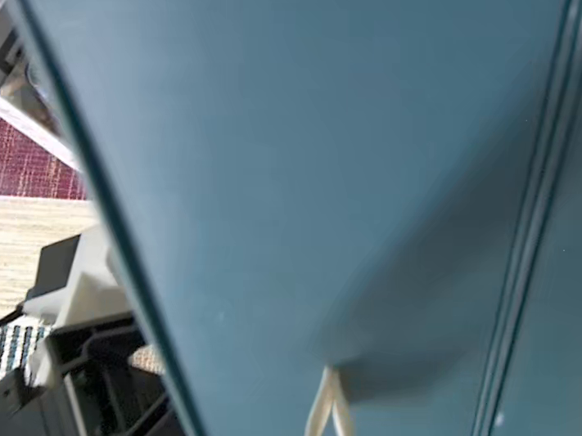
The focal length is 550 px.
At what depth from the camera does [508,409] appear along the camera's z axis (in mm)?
119

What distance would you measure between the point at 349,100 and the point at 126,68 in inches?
1.19

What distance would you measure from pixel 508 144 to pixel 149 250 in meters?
0.063

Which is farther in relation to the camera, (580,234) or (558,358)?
(558,358)

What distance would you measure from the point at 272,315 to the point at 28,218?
697 mm

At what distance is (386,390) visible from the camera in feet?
0.392

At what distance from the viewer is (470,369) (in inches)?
4.39

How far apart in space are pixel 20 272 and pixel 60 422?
0.568 metres

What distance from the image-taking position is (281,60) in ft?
0.246

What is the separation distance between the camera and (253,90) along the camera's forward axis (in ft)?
0.257

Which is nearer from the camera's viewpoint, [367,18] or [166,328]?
[367,18]

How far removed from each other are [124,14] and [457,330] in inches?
2.95

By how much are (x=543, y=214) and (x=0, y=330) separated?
72.9 centimetres

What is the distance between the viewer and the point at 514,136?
75mm

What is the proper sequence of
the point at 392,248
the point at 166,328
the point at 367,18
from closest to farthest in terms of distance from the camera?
the point at 367,18
the point at 392,248
the point at 166,328

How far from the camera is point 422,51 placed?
7.0cm

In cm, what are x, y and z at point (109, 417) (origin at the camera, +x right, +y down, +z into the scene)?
(-6.1, 6.5, 20.4)

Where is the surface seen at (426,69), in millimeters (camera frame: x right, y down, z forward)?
(18, -18, 71)

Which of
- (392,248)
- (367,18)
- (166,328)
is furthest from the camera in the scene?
(166,328)

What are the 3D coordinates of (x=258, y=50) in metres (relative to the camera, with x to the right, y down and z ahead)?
(-0.004, -0.020, 0.075)

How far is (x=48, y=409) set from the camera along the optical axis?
0.677ft

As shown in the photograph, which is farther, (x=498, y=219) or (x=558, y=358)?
(x=558, y=358)

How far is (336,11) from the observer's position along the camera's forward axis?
0.069 m
